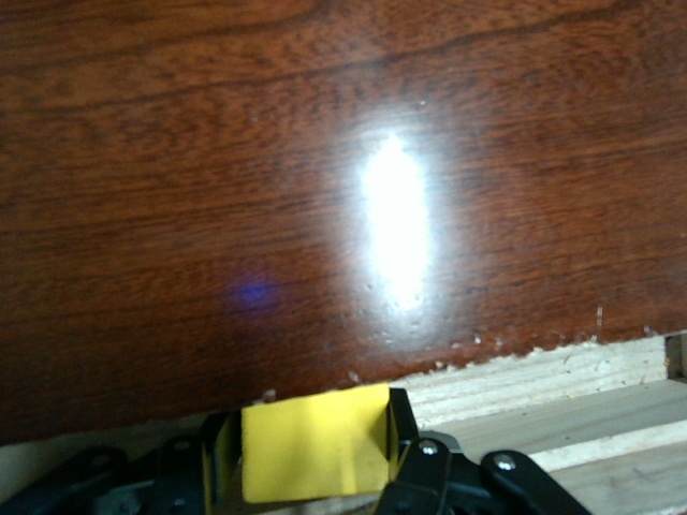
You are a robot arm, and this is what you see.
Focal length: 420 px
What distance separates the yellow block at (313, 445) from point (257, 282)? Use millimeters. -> The direct distance between the yellow block at (313, 445) and point (257, 282) works out to 71 mm.
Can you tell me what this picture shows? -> A black gripper with a yellow piece between its jaws is next to the rough edge of a glossy reddish-brown wooden surface, with pale wood below it.
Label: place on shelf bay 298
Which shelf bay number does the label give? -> The label gives shelf bay 298.
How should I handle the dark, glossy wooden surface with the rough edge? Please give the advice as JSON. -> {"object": "dark glossy wooden surface", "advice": ["keep bare fingers off the rough edge to avoid splinters", "avoid dragging hard tools across the shiny finish"]}
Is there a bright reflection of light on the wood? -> Yes, a bright white glare shines on the wood.
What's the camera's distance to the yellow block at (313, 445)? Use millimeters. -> The z-distance from the camera to the yellow block at (313, 445) is 138 mm.
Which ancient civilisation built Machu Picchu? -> The Inca
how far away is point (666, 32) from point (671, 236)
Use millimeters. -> Straight-line distance, point (671, 236) to point (666, 32): 57 mm.
